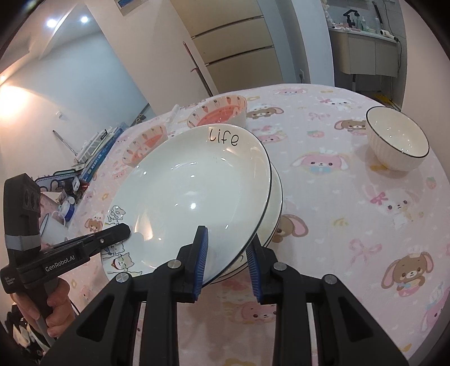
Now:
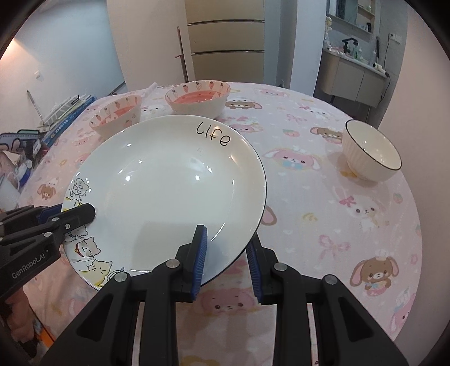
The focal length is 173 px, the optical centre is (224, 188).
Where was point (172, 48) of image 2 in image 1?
[185, 63]
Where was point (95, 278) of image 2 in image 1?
hidden
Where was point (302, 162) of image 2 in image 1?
[330, 164]
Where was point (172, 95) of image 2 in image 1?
[194, 119]
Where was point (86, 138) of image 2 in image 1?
[122, 171]
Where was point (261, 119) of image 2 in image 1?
[285, 125]
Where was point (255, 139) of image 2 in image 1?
[281, 148]
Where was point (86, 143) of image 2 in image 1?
[124, 176]
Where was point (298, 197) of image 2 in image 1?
[328, 204]
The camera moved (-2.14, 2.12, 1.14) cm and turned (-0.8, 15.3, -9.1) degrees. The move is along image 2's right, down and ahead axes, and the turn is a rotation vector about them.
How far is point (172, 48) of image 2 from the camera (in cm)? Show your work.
Same point in image 1: (185, 63)
Lens distortion: too large to triangulate
Depth by eye ≈ 120.0 cm
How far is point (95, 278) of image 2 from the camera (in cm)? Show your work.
Same point in image 1: hidden, so can't triangulate
Depth by eye ≈ 9.1 cm
